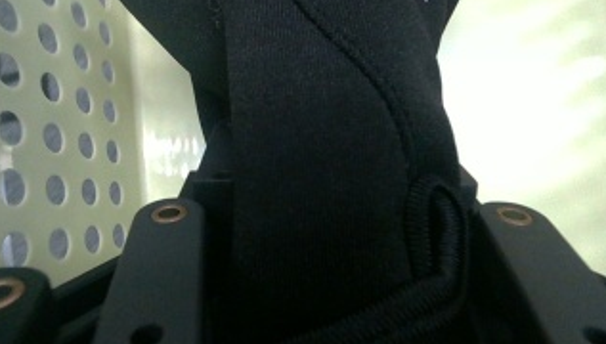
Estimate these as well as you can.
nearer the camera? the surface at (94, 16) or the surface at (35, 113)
The surface at (35, 113).

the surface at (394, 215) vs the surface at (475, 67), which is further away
The surface at (475, 67).

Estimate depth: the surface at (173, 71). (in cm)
Approx. 16.4 cm.

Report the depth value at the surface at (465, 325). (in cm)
Approx. 7.4 cm.

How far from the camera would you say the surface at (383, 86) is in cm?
Approx. 7.3 cm.

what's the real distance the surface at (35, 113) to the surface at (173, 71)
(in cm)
Approx. 6.1 cm.

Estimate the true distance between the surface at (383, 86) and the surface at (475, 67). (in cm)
Approx. 10.1 cm.

